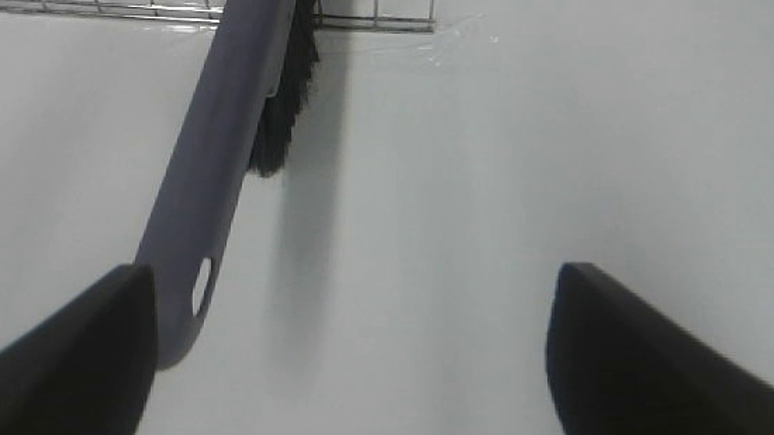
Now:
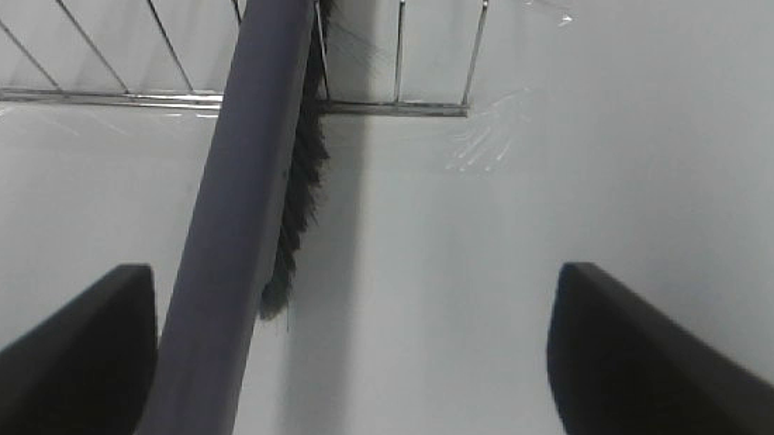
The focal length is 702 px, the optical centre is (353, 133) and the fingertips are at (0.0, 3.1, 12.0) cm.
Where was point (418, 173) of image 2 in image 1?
[394, 73]
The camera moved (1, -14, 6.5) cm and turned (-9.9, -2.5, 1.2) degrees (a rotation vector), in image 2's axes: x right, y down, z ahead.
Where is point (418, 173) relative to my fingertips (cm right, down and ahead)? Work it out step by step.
Same point in image 1: (394, 73)
Lens distortion: small
Corrected for the turn = (394, 73) rotated by (9.9, 2.5, -1.2) degrees = (424, -54)
Shift in y = -54 - 173 = -227 px
Pixels from centre = -54 - 133 = -187 px
Depth = (focal length * move down - pixels from centre * move ahead) / shift = (702 * (-14) - (-187) * 6.5) / (-227) = (-9828 - (-1215.5)) / (-227) = -8612.5 / (-227) = 37.9 cm
Right of the camera = (x - centre x) * depth / focal length = (418 - 353) * 37.9 / 702 = 3.5 cm
Down from the camera = (y - centre y) * depth / focal length = (173 - 133) * 37.9 / 702 = 2.2 cm
From the fingertips = (right, down, depth) - fingertips = (3.5, 2.2, 37.9) - (0.0, 3.1, 12.0) = (3.5, -0.9, 25.9) cm
Is that point where the fingertips would close? no
